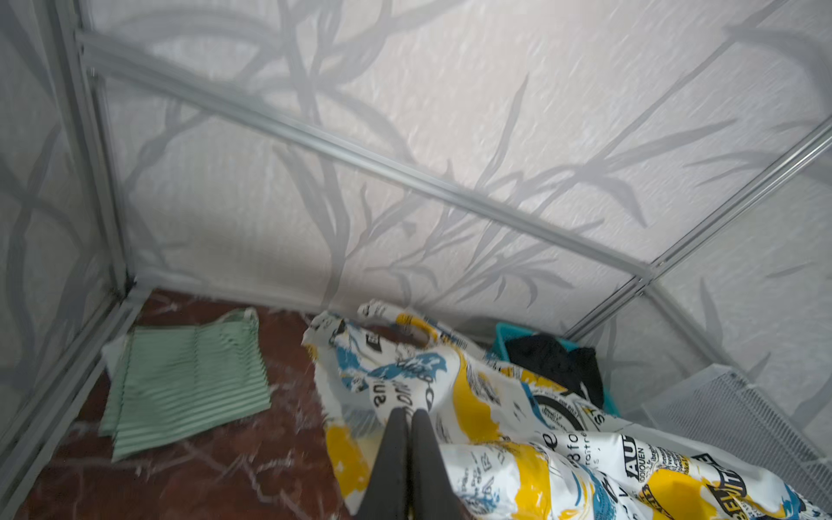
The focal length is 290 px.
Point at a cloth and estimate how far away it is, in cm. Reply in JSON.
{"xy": [189, 380], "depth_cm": 47.2}
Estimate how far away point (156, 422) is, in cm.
42.4
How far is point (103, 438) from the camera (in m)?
0.406
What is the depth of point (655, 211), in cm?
69.7
